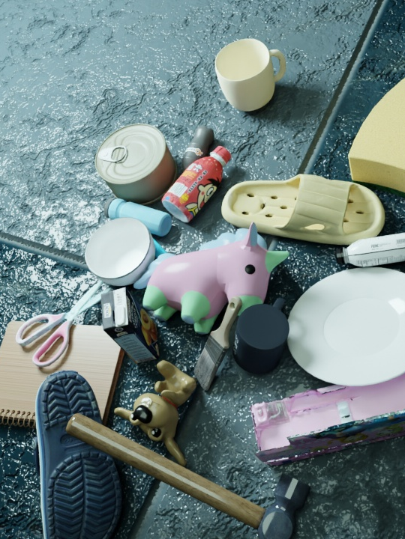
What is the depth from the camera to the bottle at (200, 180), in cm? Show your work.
Edges: (227, 149), (172, 215)
Real size across the view ~ 14.3 cm
Apparent size = sqrt((227 - 172)**2 + (215 - 149)**2) = 86 px
Focal length ~ 690 px
Distance = focal length * real size / apparent size = 690 * 14.3 / 86 = 114.7 cm
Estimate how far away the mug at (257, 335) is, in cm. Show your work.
Edges: (276, 299), (265, 373)
Real size across the view ~ 10.6 cm
Apparent size = sqrt((276 - 265)**2 + (373 - 299)**2) = 75 px
Distance = focal length * real size / apparent size = 690 * 10.6 / 75 = 97.5 cm
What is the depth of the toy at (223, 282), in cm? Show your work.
Edges: (159, 319), (282, 250)
Real size across the view ~ 21.2 cm
Apparent size = sqrt((282 - 159)**2 + (319 - 250)**2) = 141 px
Distance = focal length * real size / apparent size = 690 * 21.2 / 141 = 103.7 cm
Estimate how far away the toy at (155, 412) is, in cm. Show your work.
Edges: (114, 409), (186, 464)
Real size across the view ~ 12.6 cm
Apparent size = sqrt((186 - 114)**2 + (464 - 409)**2) = 91 px
Distance = focal length * real size / apparent size = 690 * 12.6 / 91 = 95.5 cm
